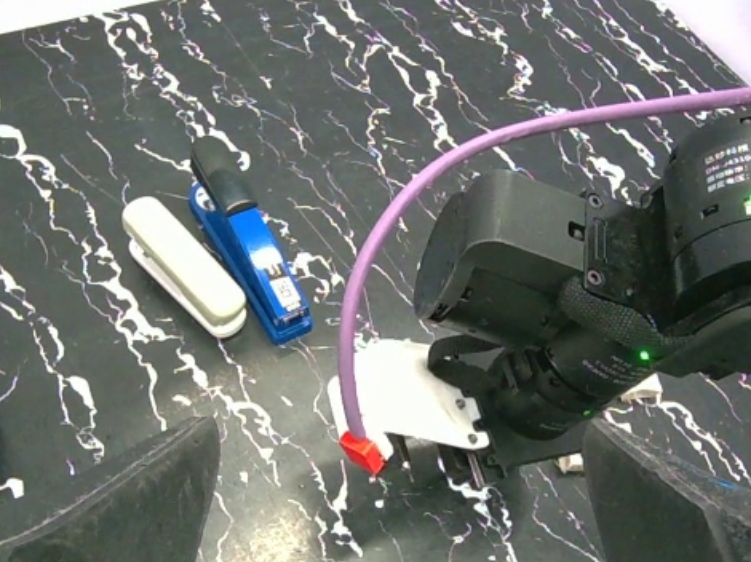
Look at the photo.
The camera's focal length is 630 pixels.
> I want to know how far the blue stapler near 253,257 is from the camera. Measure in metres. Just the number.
0.431
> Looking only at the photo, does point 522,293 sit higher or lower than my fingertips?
Higher
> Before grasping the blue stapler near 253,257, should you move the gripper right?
No
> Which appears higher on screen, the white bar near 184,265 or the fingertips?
The white bar near 184,265
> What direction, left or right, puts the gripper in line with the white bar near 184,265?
left
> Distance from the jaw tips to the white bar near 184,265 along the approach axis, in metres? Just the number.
0.232
